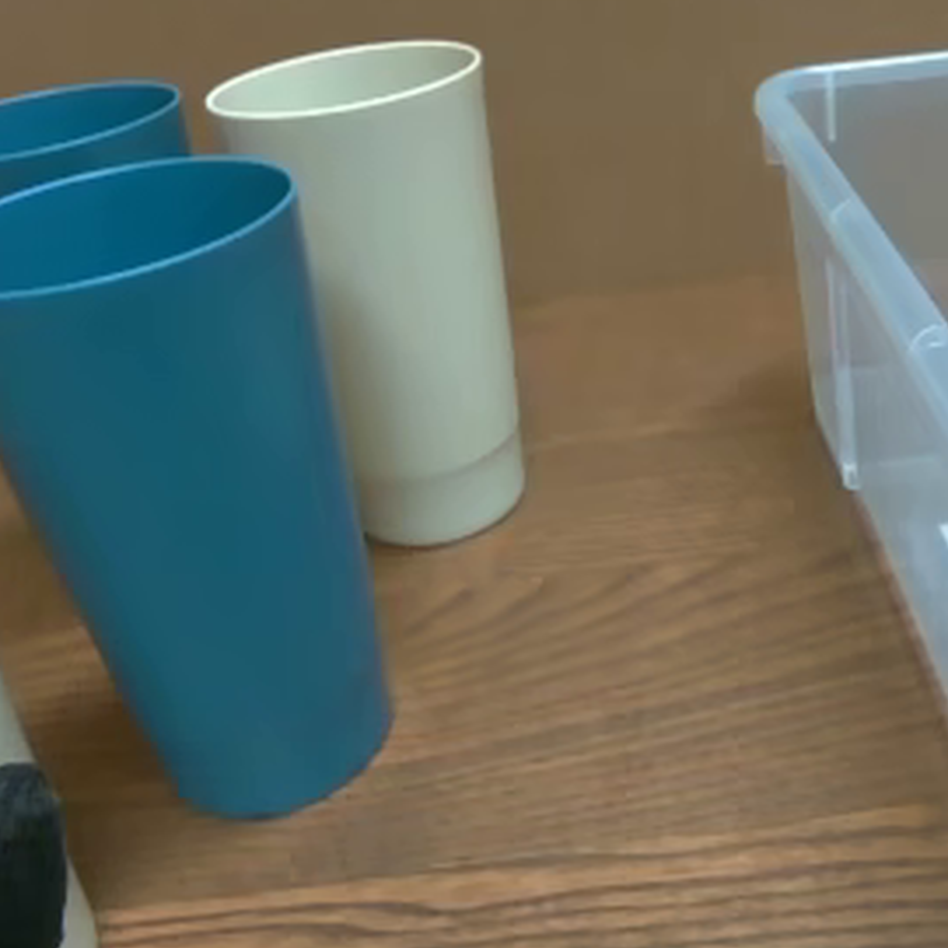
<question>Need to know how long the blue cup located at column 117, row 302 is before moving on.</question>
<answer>17.8 cm</answer>
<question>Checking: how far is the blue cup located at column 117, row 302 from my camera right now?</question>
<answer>23.3 cm</answer>
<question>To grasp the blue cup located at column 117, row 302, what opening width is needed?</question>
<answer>7.4 cm</answer>
